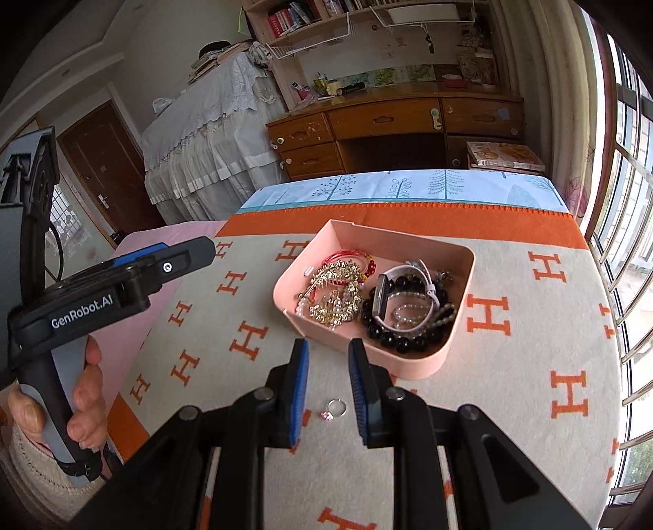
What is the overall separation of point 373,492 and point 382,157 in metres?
1.40

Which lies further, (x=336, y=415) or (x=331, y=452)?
(x=336, y=415)

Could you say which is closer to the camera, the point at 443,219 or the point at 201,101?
the point at 443,219

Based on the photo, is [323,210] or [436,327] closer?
[436,327]

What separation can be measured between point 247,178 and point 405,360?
54.77 inches

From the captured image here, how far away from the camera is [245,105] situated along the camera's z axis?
3.431 ft

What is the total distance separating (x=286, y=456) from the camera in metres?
0.18

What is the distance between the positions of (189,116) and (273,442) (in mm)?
1838

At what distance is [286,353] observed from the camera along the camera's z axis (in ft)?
0.83

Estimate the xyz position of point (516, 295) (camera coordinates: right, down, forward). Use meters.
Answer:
(0.194, 0.015, 0.203)

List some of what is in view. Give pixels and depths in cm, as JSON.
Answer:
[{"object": "gold hair comb", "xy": [338, 293], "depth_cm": 26.2}, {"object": "white-strapped watch", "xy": [384, 293], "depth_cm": 22.6}, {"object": "pink stone", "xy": [334, 408], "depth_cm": 19.8}, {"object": "pink tray", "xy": [412, 367], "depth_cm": 16.8}]

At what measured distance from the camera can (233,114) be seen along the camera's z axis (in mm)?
1059

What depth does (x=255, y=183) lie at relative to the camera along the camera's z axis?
1.26 meters

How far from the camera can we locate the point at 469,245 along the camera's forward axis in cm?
26.5

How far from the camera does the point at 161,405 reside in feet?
0.82

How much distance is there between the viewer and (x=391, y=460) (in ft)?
0.50

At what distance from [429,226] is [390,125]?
2.631ft

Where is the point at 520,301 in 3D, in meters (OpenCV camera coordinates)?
(0.196, 0.021, 0.197)
